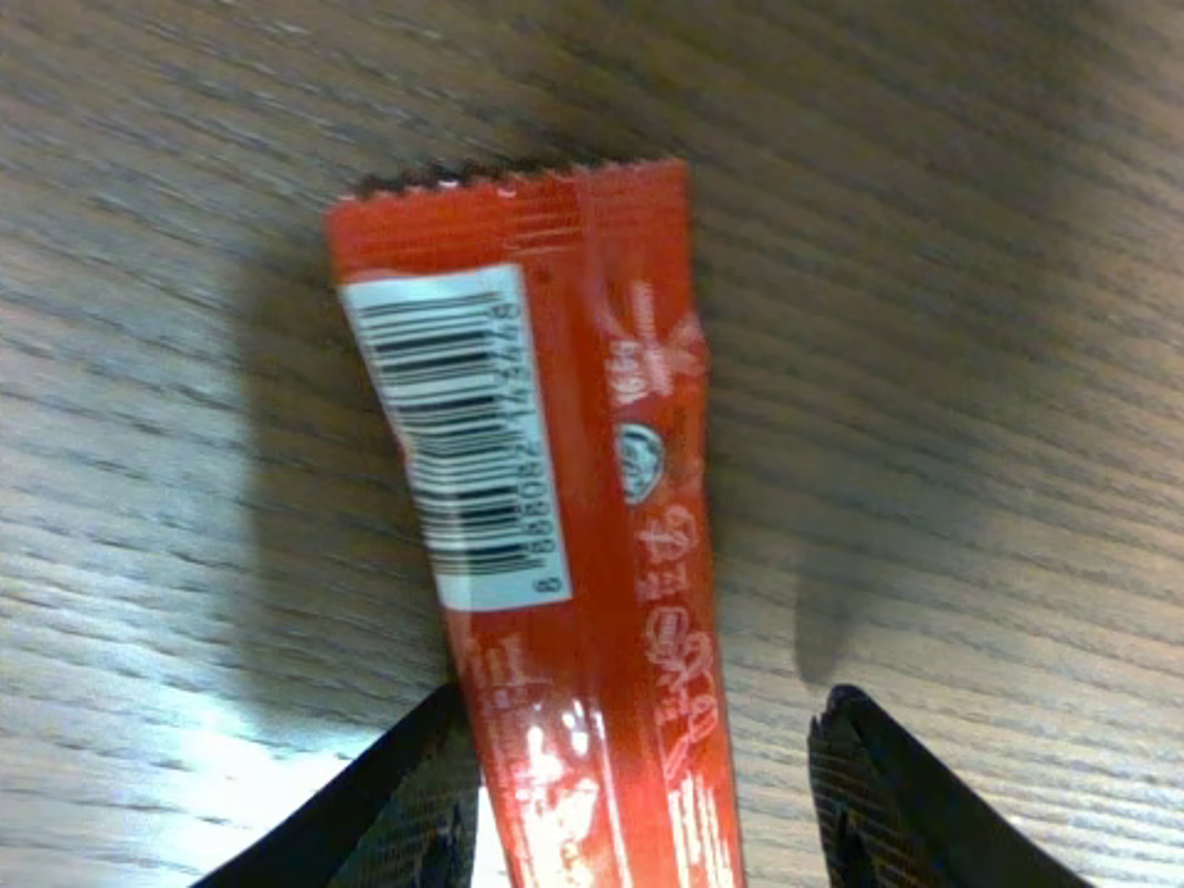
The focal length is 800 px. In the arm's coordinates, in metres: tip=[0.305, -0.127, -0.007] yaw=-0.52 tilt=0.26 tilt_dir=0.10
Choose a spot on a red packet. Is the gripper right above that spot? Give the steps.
Red packet: at (516, 292)
Where the gripper would land: (631, 726)
Gap right in the image ≈ -0.011 m
Gap up in the image ≈ 0.052 m
Image right, in the arm's axes = (cos(yaw), sin(yaw)) = (cos(-0.52), sin(-0.52)) = (0.868, -0.497)
Image up, in the arm's axes = (-sin(yaw), cos(yaw)) = (0.497, 0.868)
Move = gap right · image right + gap up · image up = -0.011 · (0.868, -0.497) + 0.052 · (0.497, 0.868) = (0.016, 0.051) m
Goal = tip + move = (0.305, -0.127) + (0.016, 0.051) = (0.321, -0.076) m
Distance to move = √(0.016² + 0.051²) = 0.053 m
Lined up (within 0.02 m)? 0.053 ≥ 0.02, so no
